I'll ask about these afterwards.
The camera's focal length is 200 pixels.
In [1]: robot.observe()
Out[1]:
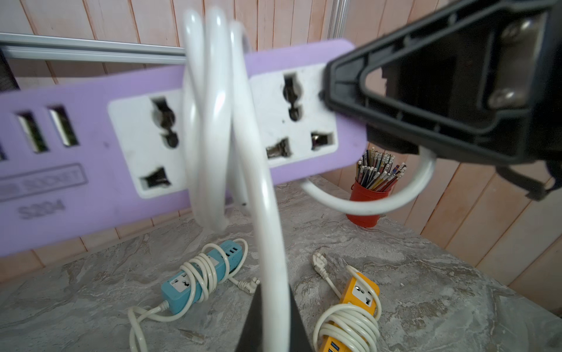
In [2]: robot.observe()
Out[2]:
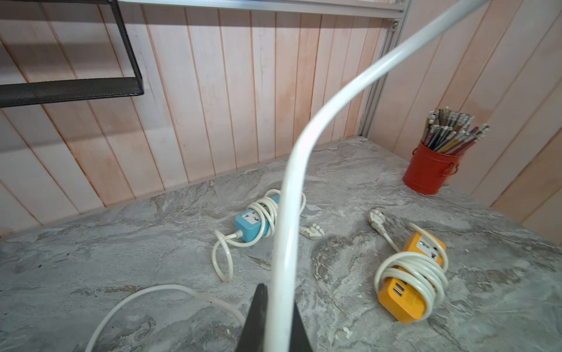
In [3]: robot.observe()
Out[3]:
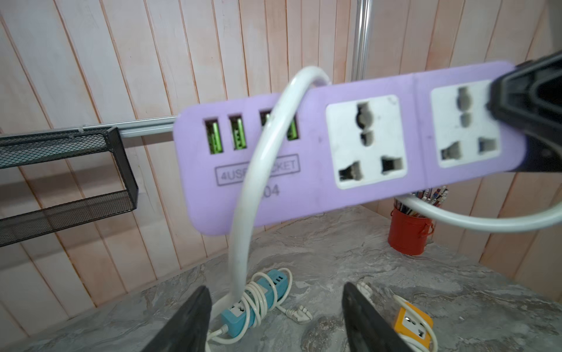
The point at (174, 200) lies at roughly 51.3 cm from the camera.
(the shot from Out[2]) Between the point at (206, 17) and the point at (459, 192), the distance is 74.8 cm.
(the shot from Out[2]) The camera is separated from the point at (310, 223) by 44.6 cm.
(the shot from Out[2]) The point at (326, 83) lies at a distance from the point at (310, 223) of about 43.2 cm.
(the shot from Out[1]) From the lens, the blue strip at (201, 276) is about 33.7 cm away.
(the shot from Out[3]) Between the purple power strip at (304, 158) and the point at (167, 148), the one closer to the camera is the purple power strip at (304, 158).
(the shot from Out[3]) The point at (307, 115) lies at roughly 8.1 cm from the camera.
